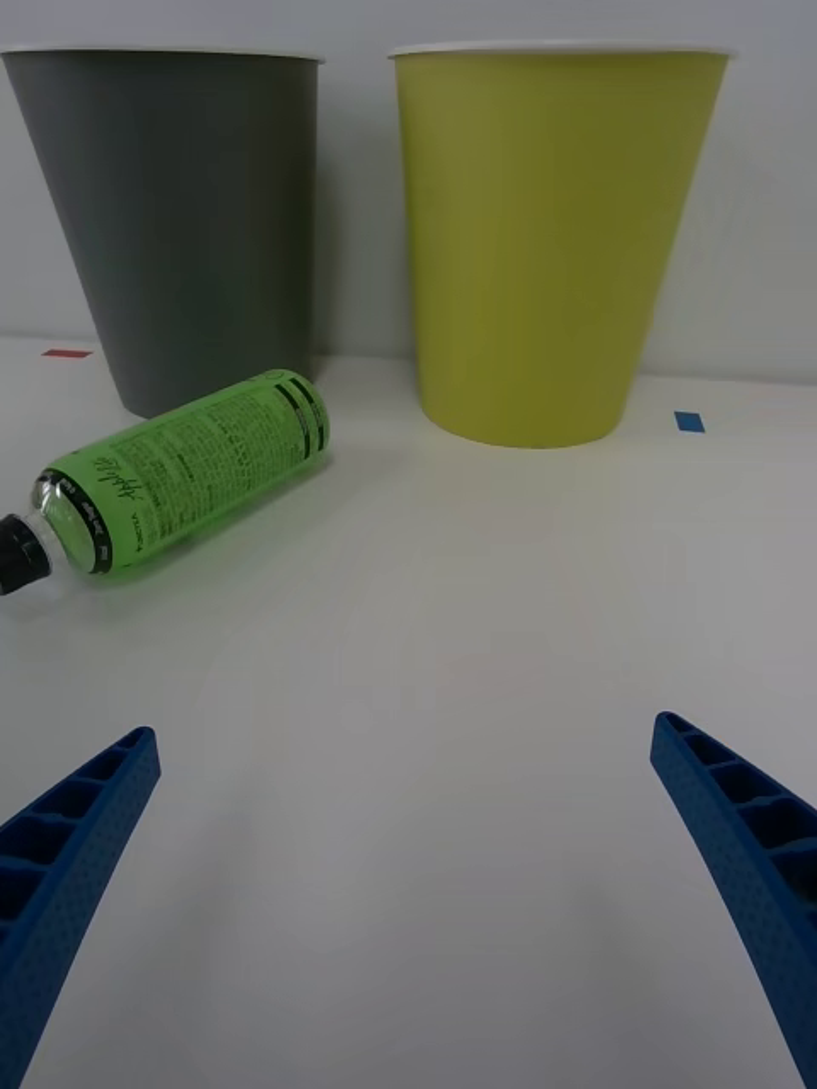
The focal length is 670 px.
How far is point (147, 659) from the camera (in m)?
0.29
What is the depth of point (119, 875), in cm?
21.2
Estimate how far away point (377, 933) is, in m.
0.20
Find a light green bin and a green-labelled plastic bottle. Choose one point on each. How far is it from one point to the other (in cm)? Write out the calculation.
Light green bin: at (545, 239), depth ~ 38.6 cm
Green-labelled plastic bottle: at (179, 470), depth ~ 33.3 cm
Gap across the image ~ 24.0 cm
Depth gap = 38.6 - 33.3 = 5.3 cm
Distance = sqrt(gap across the image**2 + depth gap**2) = sqrt(24.0**2 + 5.3**2) = 24.6 cm
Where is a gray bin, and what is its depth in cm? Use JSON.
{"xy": [179, 215], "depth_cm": 41.0}
